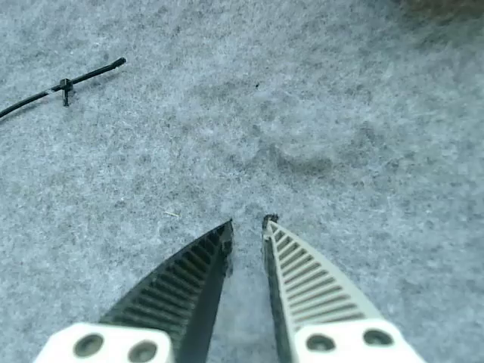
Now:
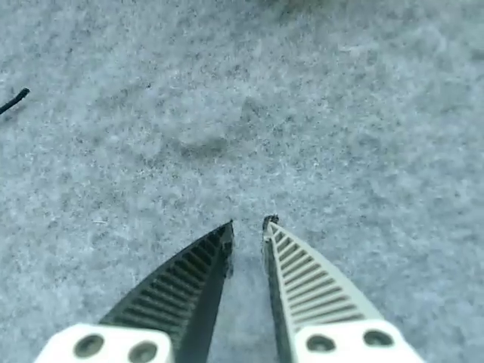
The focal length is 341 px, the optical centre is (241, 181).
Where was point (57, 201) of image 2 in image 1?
[129, 181]
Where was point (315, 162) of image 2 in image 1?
[428, 209]
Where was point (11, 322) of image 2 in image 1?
[53, 293]
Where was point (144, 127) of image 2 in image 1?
[241, 126]
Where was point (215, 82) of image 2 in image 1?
[331, 97]
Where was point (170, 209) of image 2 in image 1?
[251, 220]
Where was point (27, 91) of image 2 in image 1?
[123, 61]
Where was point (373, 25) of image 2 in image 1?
out of view
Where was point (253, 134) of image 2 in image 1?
[363, 162]
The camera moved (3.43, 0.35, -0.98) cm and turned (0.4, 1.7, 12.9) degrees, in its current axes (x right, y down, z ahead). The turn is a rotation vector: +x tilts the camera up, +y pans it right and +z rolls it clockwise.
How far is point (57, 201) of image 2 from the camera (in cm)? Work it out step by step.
Match in image 1: (129, 181)
Lens distortion: small
Corrected for the turn = (129, 181) rotated by (-0.4, -1.7, -12.9) degrees = (121, 210)
Parallax in x = 121 - 57 = 64 px
Pixels from centre = 121 - 241 = -120 px
Depth = (focal length * move right - pixels from centre * move ahead) / parallax = (341 * 3.43 - (-120) * (-0.98)) / 64 = (1169.63 - 117.6) / 64 = 1052.03 / 64 = 16.4 cm
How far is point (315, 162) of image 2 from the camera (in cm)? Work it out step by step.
Match in image 1: (428, 209)
Lens distortion: small
Corrected for the turn = (428, 209) rotated by (-0.4, -1.7, -12.9) degrees = (417, 170)
Parallax in x = 417 - 315 = 102 px
Pixels from centre = 417 - 241 = 176 px
Depth = (focal length * move right - pixels from centre * move ahead) / parallax = (341 * 3.43 - 176 * (-0.98)) / 102 = (1169.63 - (-172.48)) / 102 = 1342.11 / 102 = 13.2 cm
